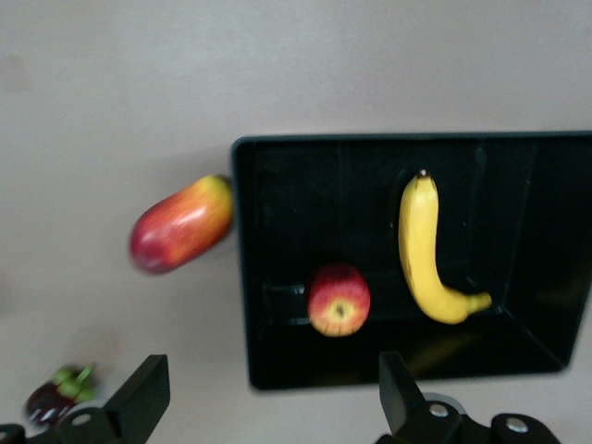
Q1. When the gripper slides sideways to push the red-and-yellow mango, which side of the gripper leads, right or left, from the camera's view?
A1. left

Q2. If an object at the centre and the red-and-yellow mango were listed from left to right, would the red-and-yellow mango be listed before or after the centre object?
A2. before

